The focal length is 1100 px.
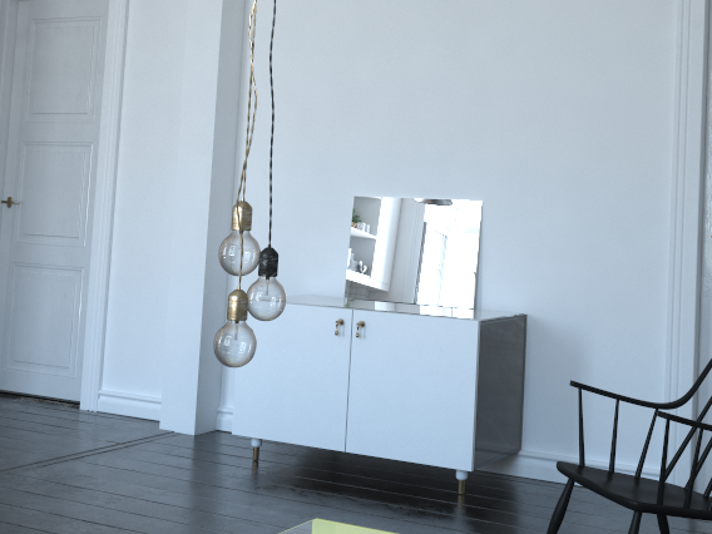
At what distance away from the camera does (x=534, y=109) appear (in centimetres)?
504

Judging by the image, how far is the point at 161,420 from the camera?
5883 millimetres

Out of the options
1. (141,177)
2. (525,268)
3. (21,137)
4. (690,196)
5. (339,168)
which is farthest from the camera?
(21,137)

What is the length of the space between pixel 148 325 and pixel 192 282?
55 cm

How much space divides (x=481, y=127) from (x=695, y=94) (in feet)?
3.37

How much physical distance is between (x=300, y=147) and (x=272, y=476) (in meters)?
1.69

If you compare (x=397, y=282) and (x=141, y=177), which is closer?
(x=397, y=282)

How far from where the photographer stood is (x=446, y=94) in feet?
17.3

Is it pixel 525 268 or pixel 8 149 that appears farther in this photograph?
pixel 8 149

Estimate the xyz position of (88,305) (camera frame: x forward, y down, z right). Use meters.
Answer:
(6.36, 0.20, -1.48)

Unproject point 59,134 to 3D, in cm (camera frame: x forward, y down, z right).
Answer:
(659, -78, -173)

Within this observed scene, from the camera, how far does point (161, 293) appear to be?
614 cm

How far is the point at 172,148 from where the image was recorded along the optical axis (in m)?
6.10

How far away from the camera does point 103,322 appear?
20.7 feet

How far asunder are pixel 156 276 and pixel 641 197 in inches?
108

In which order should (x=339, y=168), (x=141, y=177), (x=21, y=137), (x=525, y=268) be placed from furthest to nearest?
(x=21, y=137), (x=141, y=177), (x=339, y=168), (x=525, y=268)

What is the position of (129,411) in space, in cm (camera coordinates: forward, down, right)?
(622, 77, -121)

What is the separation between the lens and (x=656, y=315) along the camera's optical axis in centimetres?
477

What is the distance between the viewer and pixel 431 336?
4.70m

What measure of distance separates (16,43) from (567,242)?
3721 millimetres

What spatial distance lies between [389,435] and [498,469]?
64 cm

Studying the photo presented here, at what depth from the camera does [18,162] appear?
22.2 feet

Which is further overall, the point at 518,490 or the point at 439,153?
the point at 439,153
